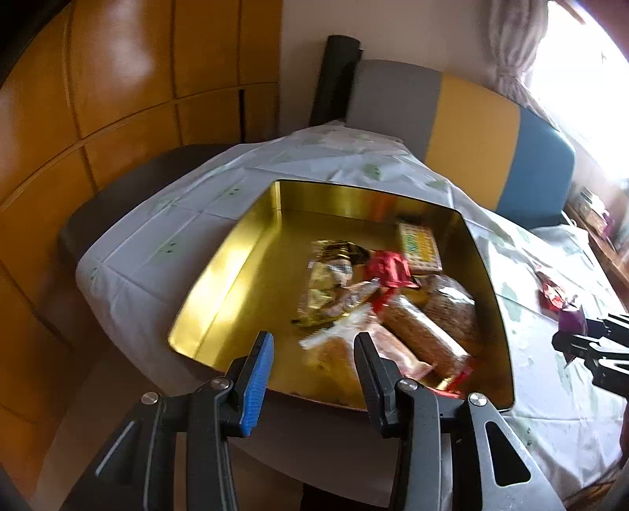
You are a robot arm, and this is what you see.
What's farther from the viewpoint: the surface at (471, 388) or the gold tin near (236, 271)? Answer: the gold tin near (236, 271)
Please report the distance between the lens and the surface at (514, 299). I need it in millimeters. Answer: 256 mm
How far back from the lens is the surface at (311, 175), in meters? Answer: 0.447 m
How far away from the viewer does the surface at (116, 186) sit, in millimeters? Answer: 470 mm
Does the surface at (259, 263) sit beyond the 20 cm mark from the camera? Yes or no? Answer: yes
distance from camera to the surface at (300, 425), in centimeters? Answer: 16.5 cm
